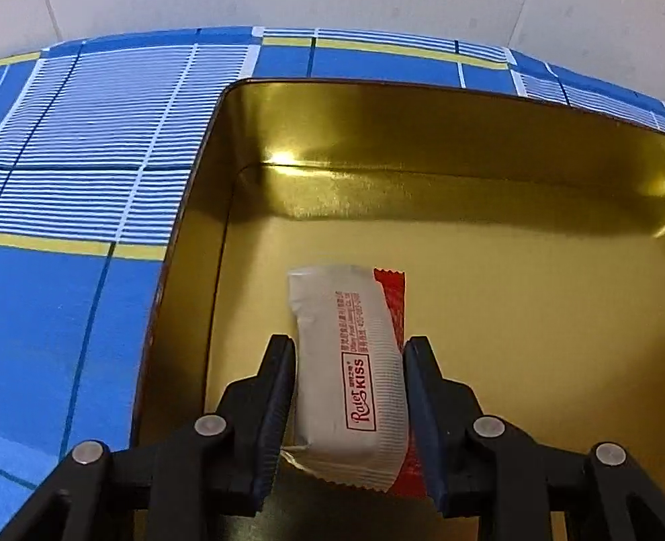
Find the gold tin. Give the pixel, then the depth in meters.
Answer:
(485, 146), 0.177 meters

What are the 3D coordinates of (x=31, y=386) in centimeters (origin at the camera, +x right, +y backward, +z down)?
(-12.7, -13.6, 5.2)

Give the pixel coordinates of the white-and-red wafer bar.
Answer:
(351, 361)

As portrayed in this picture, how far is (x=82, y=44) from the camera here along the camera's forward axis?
0.771 feet

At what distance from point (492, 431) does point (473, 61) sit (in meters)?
0.24

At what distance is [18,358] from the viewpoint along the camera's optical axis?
0.14 meters

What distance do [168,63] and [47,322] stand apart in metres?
0.17

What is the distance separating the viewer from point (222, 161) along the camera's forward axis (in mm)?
152

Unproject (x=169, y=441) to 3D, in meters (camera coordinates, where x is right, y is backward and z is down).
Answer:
(-0.033, -0.075, 0.035)

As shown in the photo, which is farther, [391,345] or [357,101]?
[357,101]

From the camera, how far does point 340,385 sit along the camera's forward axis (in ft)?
0.37

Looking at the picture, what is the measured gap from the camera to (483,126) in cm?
16.5

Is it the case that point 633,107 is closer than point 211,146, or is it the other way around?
point 211,146

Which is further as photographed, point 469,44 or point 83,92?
point 469,44

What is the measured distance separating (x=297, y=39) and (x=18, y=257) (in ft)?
0.69

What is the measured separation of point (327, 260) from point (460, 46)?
0.18 metres

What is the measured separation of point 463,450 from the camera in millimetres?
76

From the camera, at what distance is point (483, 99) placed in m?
0.15

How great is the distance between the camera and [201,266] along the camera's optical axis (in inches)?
5.57
